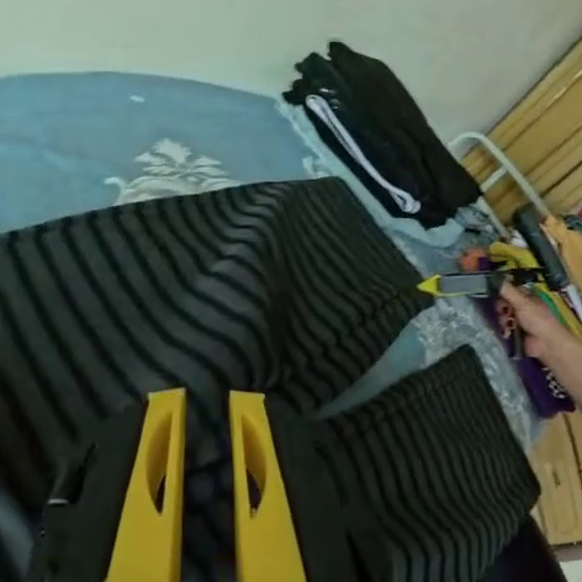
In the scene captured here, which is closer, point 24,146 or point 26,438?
point 26,438

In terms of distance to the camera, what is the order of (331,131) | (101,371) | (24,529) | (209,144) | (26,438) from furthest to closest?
(331,131) > (209,144) > (101,371) > (26,438) > (24,529)

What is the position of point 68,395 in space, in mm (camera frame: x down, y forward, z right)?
(73, 224, -173)

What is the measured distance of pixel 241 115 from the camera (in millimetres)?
766

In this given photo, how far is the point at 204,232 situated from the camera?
42.4 centimetres

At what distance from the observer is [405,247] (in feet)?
2.520

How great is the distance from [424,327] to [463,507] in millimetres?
315

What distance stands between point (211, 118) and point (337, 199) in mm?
298

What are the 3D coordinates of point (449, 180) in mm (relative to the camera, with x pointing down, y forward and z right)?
(-257, 748, 350)

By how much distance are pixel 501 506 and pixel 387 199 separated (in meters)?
0.603

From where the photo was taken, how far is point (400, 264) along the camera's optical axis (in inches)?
25.86

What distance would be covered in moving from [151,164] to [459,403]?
1.956 feet

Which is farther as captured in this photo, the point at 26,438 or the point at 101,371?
the point at 101,371

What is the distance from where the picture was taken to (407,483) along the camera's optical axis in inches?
14.27

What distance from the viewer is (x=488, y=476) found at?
0.468 m

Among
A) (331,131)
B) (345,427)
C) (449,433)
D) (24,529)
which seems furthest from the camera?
(331,131)

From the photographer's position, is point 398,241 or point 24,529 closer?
point 24,529

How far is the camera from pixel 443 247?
36.23 inches

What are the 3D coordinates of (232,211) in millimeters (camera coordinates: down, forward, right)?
(-110, 475, -74)

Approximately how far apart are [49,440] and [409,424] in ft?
1.323

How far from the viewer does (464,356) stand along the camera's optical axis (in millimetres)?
610

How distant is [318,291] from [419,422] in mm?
216

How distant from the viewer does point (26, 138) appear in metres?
0.417
